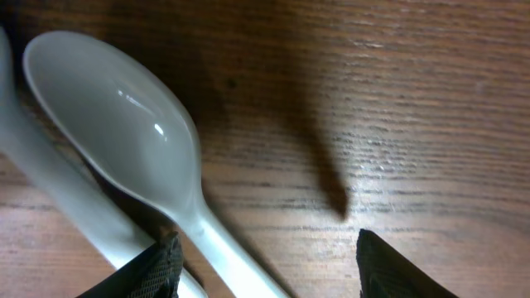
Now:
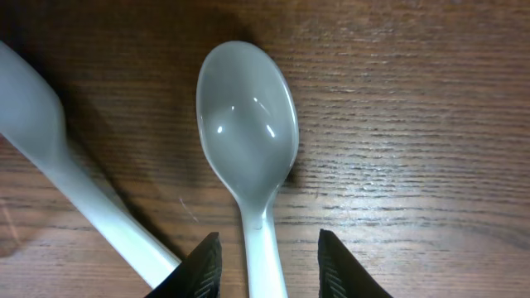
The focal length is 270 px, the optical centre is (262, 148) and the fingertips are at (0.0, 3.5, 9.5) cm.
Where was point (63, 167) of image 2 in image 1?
[16, 129]
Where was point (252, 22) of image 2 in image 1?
out of view
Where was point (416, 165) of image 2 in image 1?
[442, 142]
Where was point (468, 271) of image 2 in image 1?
[480, 264]
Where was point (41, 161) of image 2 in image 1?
out of view
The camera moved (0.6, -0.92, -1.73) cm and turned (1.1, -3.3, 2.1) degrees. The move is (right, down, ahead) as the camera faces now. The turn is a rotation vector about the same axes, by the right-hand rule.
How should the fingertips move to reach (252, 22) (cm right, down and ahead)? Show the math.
In image 1: out of view, so can't triangulate
Depth ≈ 8.4 cm
Right of the camera = (x - centre x) × depth / focal length = (252 - 262) × 8.4 / 270 = -0.3 cm
Down from the camera = (y - centre y) × depth / focal length = (22 - 148) × 8.4 / 270 = -3.9 cm
From the fingertips = (right, down, depth) - fingertips = (-0.3, -3.9, 8.4) - (0.0, 3.5, 9.5) = (-0.3, -7.4, -1.1) cm
Between the fingers? no
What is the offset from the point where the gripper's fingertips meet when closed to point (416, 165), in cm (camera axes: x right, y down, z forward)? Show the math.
In image 1: (442, 142)
Lens distortion: small
With the camera's turn undone = (442, 142) rotated by (-1.1, 3.3, -2.1) degrees = (465, 140)
Parallax in x = 465 - 416 = 49 px
Pixels from centre = 465 - 262 = 203 px
Depth = (focal length × move right - pixels from centre × move ahead) / parallax = (270 × 0.6 - 203 × (-1.73)) / 49 = (162 - (-351.19)) / 49 = 513.19 / 49 = 10.5 cm
Right of the camera = (x - centre x) × depth / focal length = (416 - 262) × 10.5 / 270 = 6.0 cm
Down from the camera = (y - centre y) × depth / focal length = (165 - 148) × 10.5 / 270 = 0.7 cm
From the fingertips = (right, down, depth) - fingertips = (6.0, 0.7, 10.5) - (0.0, 3.5, 9.5) = (6.0, -2.8, 1.0) cm
Between the fingers? no
